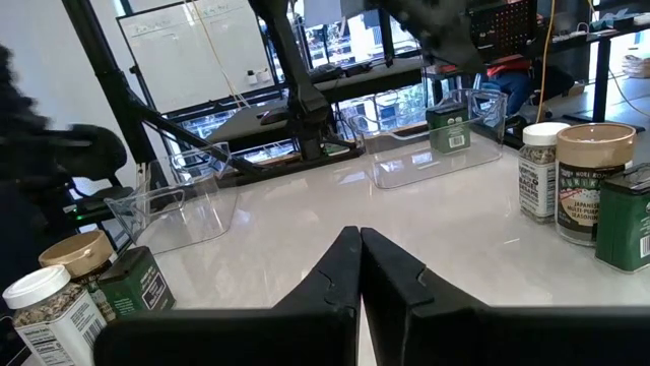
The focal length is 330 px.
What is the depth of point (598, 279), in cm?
28.3
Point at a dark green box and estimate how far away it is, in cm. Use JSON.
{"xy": [134, 286], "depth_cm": 32.0}
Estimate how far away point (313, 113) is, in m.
0.70
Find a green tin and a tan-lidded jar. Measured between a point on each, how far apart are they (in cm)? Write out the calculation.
Green tin: at (624, 219), depth ≈ 27.1 cm
Tan-lidded jar: at (594, 143), depth ≈ 28.6 cm
Difference in the image plane ≈ 6.6 cm
Depth difference = 28.6 - 27.1 = 1.5 cm
Straight-line distance = sqrt(difference in the image plane^2 + depth difference^2) = sqrt(6.6^2 + 1.5^2) = 6.8 cm
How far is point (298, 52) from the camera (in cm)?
66.4
